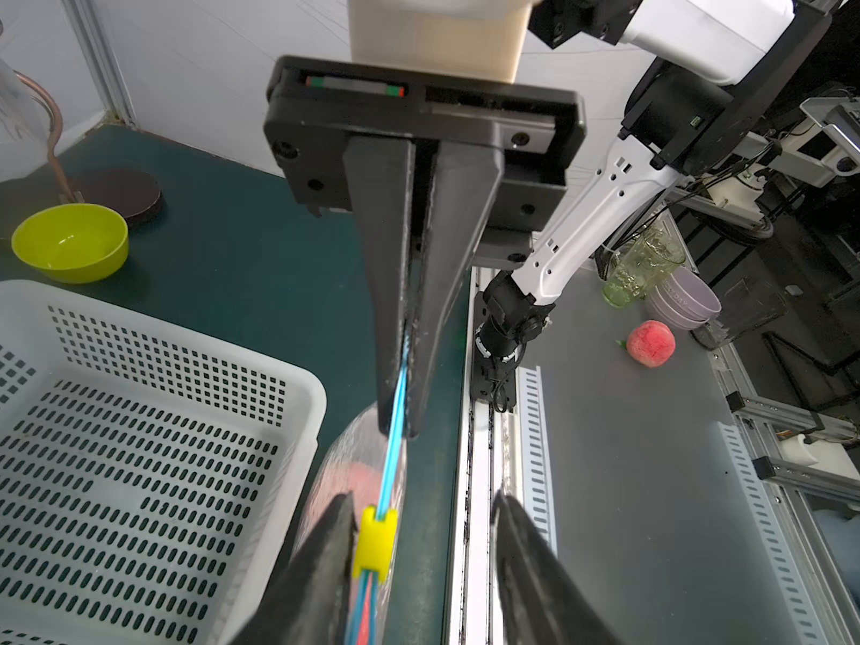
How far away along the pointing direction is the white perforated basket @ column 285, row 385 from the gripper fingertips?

24.6 cm

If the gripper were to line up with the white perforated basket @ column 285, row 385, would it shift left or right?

left

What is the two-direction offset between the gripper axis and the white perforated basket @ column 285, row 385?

left: 15.0 cm; down: 14.9 cm

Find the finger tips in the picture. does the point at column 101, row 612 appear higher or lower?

lower

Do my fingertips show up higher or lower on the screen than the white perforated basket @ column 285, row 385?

lower

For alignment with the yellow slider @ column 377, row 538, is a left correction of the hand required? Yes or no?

yes

